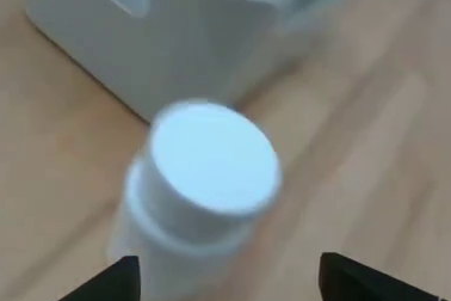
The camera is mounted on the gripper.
### Do you know how far the fingertips are from the lone bottle at (201, 195)? I need it in inches.
1.2 inches

